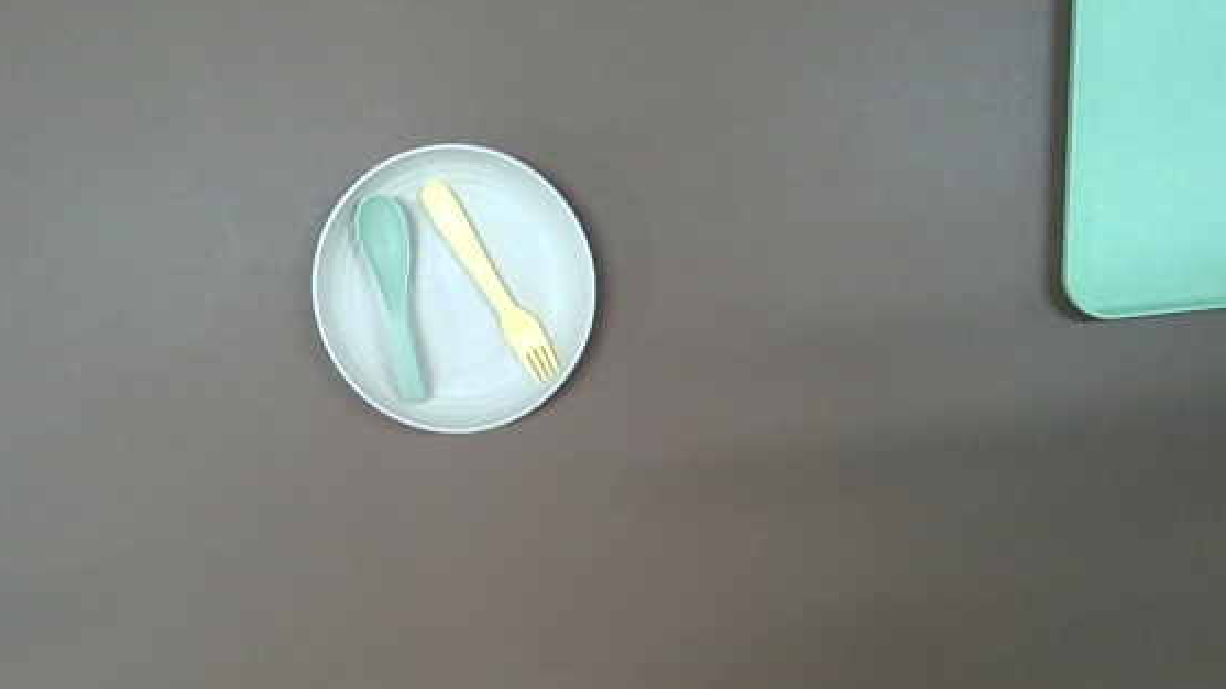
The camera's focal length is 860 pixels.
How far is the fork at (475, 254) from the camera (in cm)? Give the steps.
Real span ≈ 15.8 cm
Endpoints: (431, 183), (549, 374)
Span in pixels = √((549 - 431)² + (374 - 183)²) = 225 px
Depth = focal length · real span / span in pixels = 860 · 15.8 / 225 = 60.4 cm
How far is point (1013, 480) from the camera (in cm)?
63.7
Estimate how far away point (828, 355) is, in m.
0.622
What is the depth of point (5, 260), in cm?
62.6
